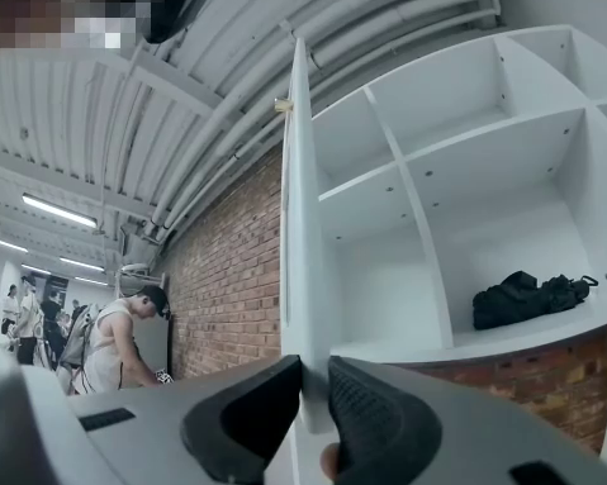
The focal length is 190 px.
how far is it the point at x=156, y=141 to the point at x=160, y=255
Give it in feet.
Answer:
The distance separating the point at x=156, y=141 and the point at x=160, y=255 is roughly 7.1 feet.
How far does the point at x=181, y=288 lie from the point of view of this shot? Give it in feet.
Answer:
The depth of the point at x=181, y=288 is 5.9 feet.
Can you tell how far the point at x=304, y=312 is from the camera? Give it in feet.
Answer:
Looking through the camera, the point at x=304, y=312 is about 0.4 feet away.
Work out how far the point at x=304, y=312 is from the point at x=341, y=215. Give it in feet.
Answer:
A straight line from the point at x=304, y=312 to the point at x=341, y=215 would be 1.3 feet long.
